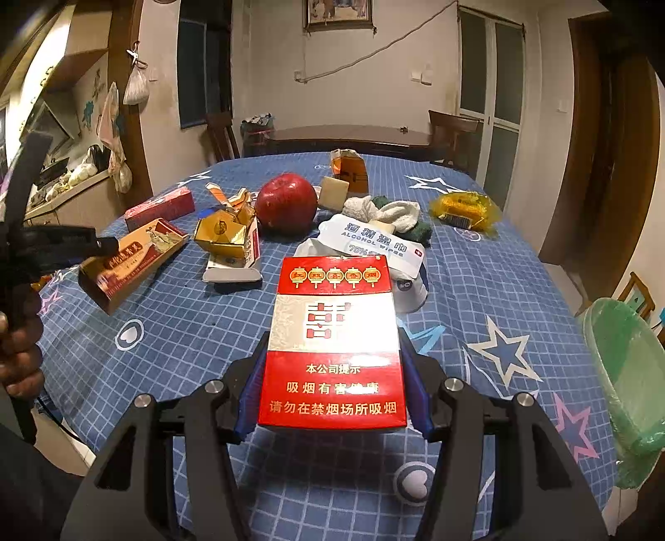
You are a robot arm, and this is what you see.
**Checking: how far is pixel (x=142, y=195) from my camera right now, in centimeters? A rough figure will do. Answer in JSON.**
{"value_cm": 111}

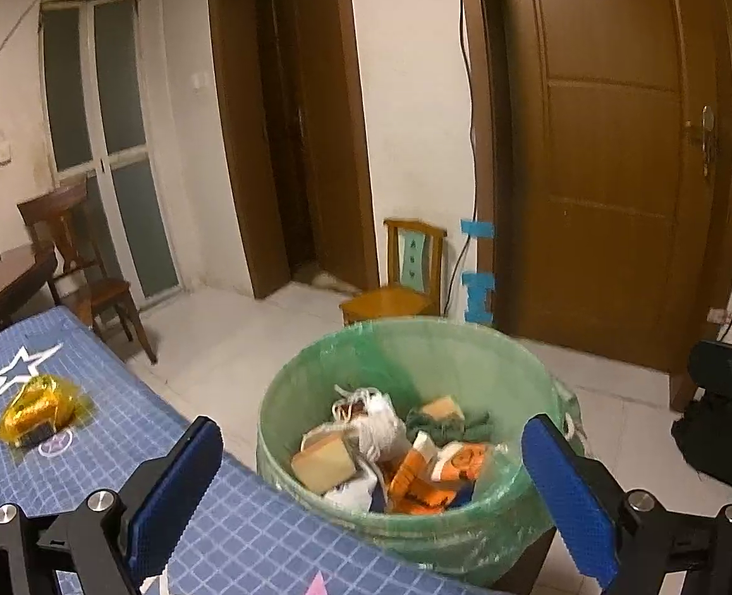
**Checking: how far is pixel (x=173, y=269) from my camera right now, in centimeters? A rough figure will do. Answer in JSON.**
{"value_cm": 221}

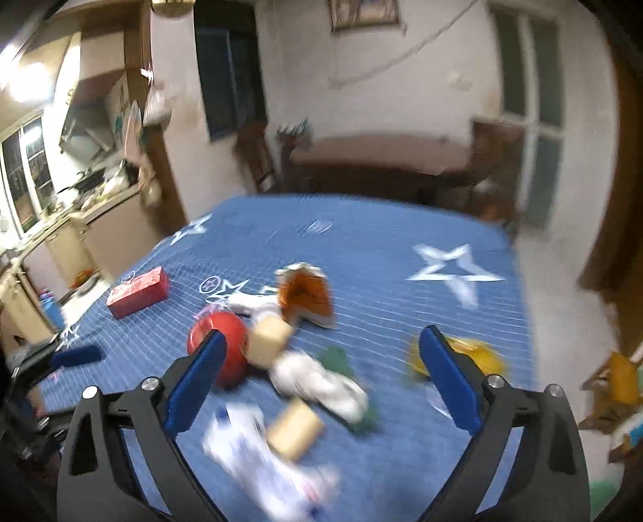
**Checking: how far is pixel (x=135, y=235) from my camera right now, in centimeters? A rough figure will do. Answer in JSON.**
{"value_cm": 124}

